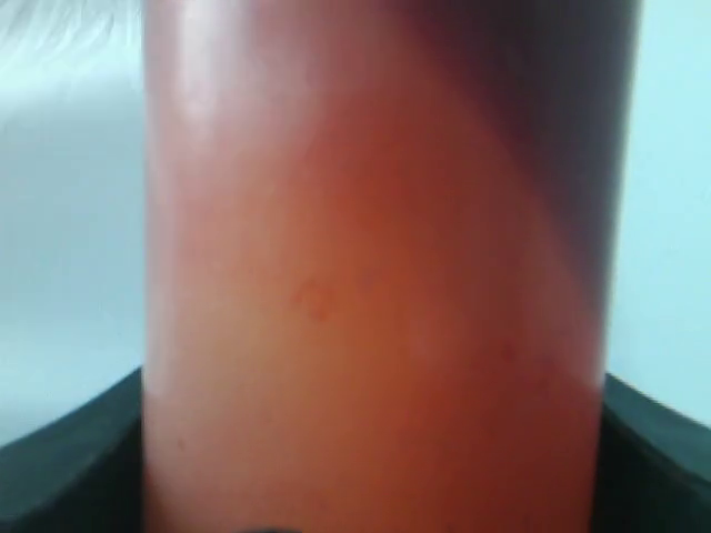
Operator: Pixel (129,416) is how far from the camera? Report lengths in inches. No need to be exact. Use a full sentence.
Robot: Pixel (129,416) lies at roughly 3 inches from the camera.
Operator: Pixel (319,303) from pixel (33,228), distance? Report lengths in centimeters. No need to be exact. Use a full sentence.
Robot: The straight-line distance between pixel (319,303) and pixel (33,228) is 34 centimeters.
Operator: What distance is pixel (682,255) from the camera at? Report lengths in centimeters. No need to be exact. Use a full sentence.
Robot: From the viewpoint of this photo, pixel (682,255) is 37 centimeters away.
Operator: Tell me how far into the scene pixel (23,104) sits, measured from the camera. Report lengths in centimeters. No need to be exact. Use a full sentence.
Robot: The distance from the camera to pixel (23,104) is 33 centimeters.
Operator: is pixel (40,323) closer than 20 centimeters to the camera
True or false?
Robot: False
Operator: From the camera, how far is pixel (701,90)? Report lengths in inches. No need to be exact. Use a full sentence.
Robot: Pixel (701,90) lies at roughly 12 inches from the camera.
